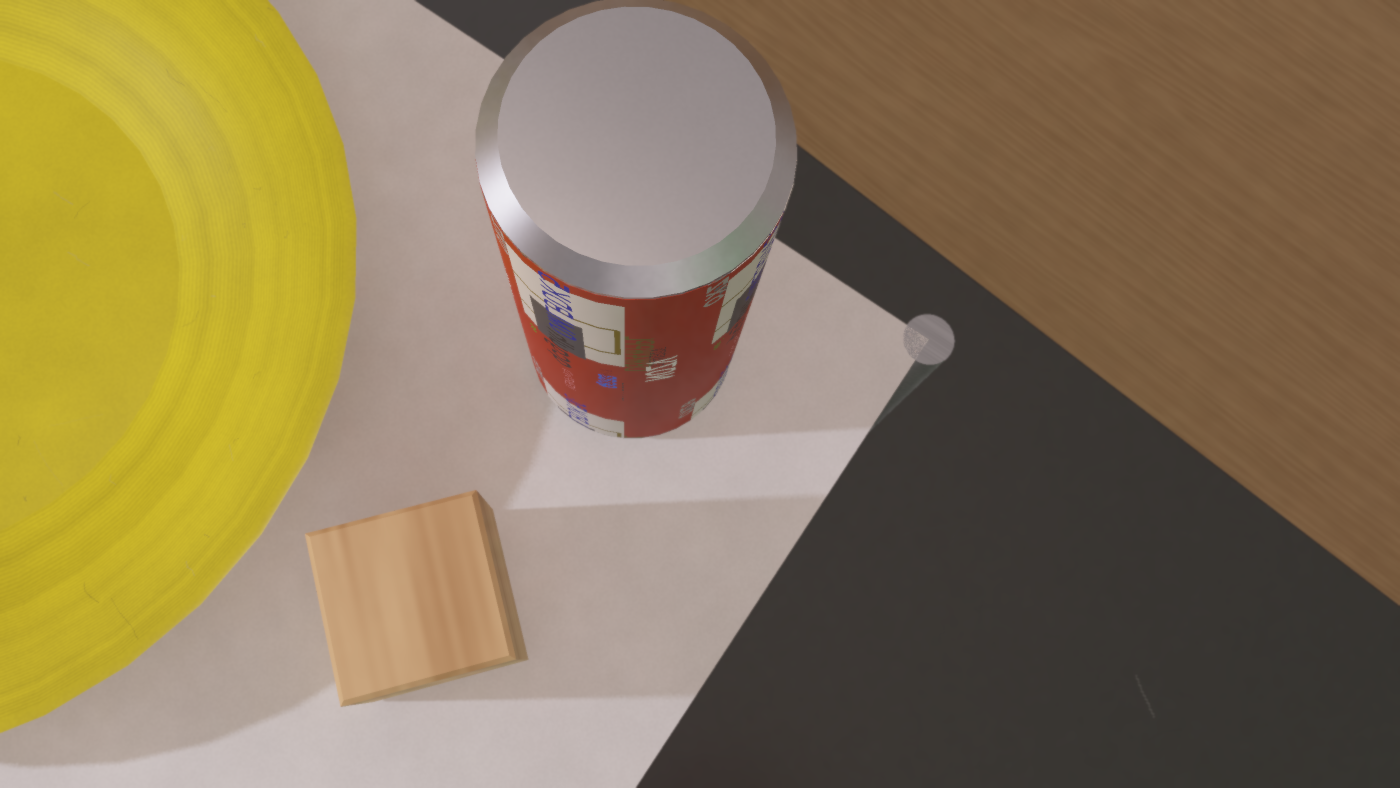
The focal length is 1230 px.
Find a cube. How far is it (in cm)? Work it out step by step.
Pixel: (415, 598)
Edge pixels: (392, 511), (435, 684)
Apparent size = √((435 - 392)² + (684 - 511)²) = 178 px
Real size ≈ 4.0 cm
Depth = focal length × real size / apparent size = 1230 × 4.0 / 178 = 27.6 cm
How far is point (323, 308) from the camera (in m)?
0.304
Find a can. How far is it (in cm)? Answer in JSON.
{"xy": [634, 203], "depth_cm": 19.6}
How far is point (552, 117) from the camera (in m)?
0.198
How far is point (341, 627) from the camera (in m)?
0.271
